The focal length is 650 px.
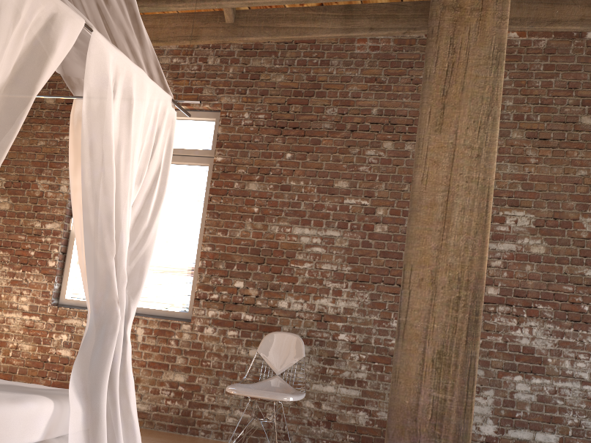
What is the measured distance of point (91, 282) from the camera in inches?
123

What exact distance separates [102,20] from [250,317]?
2.58m

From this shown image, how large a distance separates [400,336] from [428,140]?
71 centimetres

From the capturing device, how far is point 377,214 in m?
5.01

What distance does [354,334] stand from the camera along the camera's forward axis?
4.88m

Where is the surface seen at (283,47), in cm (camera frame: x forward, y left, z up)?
(547, 11, 145)

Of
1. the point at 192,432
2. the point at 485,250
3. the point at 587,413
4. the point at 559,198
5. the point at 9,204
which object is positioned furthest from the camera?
the point at 9,204

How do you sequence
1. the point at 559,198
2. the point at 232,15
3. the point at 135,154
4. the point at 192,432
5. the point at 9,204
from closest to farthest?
1. the point at 135,154
2. the point at 559,198
3. the point at 192,432
4. the point at 232,15
5. the point at 9,204

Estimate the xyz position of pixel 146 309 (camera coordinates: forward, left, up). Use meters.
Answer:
(5.41, 1.24, -0.74)

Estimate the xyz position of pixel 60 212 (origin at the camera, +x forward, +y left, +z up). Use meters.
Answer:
(5.69, 2.04, 0.07)

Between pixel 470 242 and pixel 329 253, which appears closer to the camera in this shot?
pixel 470 242

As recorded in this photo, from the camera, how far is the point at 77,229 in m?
3.48

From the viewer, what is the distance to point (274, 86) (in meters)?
5.42

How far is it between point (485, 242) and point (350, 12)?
141 inches

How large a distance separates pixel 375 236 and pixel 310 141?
95 cm

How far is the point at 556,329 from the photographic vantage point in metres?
4.54

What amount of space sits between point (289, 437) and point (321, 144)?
2.31 metres

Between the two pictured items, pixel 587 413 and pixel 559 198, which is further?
pixel 559 198

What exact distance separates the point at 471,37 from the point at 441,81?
19cm

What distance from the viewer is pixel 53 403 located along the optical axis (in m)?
2.97

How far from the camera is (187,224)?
548cm

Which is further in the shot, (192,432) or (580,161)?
(192,432)

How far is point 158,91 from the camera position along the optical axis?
11.1ft
